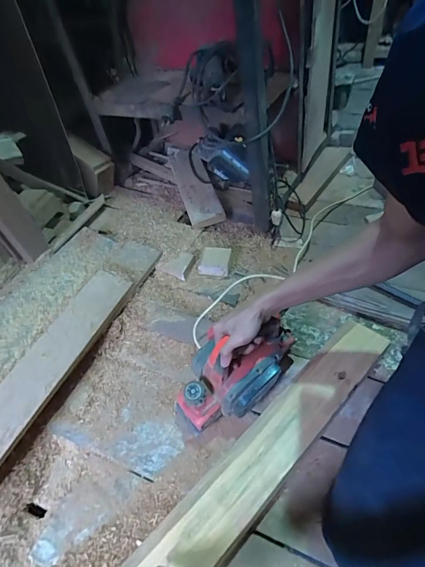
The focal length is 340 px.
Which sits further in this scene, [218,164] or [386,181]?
[218,164]

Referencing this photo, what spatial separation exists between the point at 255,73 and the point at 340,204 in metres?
0.535

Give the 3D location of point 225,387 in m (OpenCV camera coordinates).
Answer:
(0.022, 0.186, 0.601)

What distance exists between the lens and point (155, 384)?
751 mm

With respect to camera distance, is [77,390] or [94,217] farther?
[94,217]

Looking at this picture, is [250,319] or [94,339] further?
[94,339]

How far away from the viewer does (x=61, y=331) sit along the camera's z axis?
29.67 inches

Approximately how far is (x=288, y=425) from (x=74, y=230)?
0.798m

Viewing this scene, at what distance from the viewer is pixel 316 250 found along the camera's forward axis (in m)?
1.004

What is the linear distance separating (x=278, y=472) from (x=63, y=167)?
1.036m

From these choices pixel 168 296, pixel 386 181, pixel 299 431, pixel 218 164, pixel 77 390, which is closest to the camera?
pixel 386 181

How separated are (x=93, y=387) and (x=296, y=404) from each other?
1.455 feet

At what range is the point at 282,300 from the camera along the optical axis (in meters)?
0.549

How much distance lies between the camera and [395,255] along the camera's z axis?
472 mm

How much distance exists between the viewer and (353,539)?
48.1 centimetres

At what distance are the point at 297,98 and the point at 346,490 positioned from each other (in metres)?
0.938

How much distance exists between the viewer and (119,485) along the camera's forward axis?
0.622 meters

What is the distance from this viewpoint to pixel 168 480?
62.3 cm

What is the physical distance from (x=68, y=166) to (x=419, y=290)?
106.7 centimetres

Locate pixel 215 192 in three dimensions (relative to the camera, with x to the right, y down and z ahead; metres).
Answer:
(0.010, -0.291, 1.077)

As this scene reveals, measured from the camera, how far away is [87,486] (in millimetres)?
627

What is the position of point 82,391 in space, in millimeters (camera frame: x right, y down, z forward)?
(-290, 240, 753)

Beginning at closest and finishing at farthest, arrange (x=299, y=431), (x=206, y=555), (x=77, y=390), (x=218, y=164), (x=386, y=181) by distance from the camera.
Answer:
(x=386, y=181), (x=206, y=555), (x=299, y=431), (x=77, y=390), (x=218, y=164)
